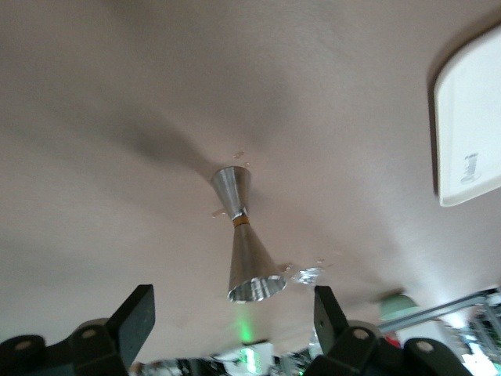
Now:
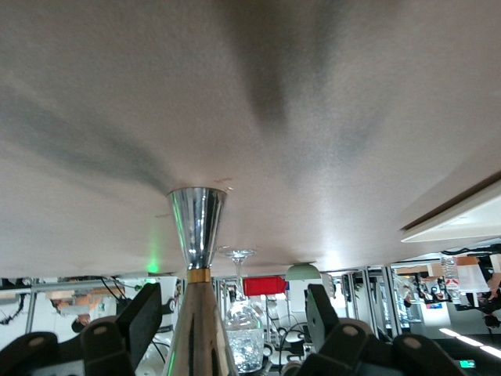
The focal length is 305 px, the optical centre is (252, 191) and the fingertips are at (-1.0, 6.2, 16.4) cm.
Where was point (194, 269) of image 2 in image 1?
[236, 218]
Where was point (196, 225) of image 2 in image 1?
[232, 190]
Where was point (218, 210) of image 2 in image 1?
[245, 180]
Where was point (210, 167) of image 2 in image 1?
[224, 142]
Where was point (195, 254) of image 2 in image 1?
[236, 210]
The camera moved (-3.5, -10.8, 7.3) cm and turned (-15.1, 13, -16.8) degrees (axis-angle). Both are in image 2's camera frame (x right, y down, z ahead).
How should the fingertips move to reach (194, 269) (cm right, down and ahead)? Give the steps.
Same point in image 1: (236, 218)
Lens distortion: small
With the camera's turn undone = (236, 218) rotated by (15.1, -13, 16.8) degrees = (169, 121)
Disparity in y = 121 - 269 = -148 px
Pixels from centre = 121 - 191 = -70 px
Depth = (focal length · move down - pixels from centre · move ahead) / disparity = (305 · (-10.8) - (-70) · 7.3) / (-148) = (-3294 - (-511)) / (-148) = -2783 / (-148) = 18.8 cm
Right of the camera = (x - centre x) · depth / focal length = (194 - 252) · 18.8 / 305 = -3.6 cm
Down from the camera = (y - centre y) · depth / focal length = (269 - 191) · 18.8 / 305 = 4.8 cm
Offset = (right, down, depth) - fingertips = (-3.6, 4.8, 18.8) - (-1.0, 6.2, 16.4) = (-2.6, -1.4, 2.4) cm
Between the fingers? no
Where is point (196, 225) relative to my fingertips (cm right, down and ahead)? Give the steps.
Same point in image 1: (232, 190)
Lens distortion: small
With the camera's turn undone = (232, 190) rotated by (15.1, -13, 16.8) degrees = (172, 90)
Disparity in y = 90 - 225 = -135 px
Pixels from centre = 90 - 191 = -101 px
Depth = (focal length · move down - pixels from centre · move ahead) / disparity = (305 · (-10.8) - (-101) · 7.3) / (-135) = (-3294 - (-737.3)) / (-135) = -2556.7 / (-135) = 18.9 cm
Right of the camera = (x - centre x) · depth / focal length = (196 - 252) · 18.9 / 305 = -3.5 cm
Down from the camera = (y - centre y) · depth / focal length = (225 - 191) · 18.9 / 305 = 2.1 cm
Offset = (right, down, depth) - fingertips = (-3.5, 2.1, 18.9) - (-1.0, 6.2, 16.4) = (-2.5, -4.1, 2.5) cm
Between the fingers? no
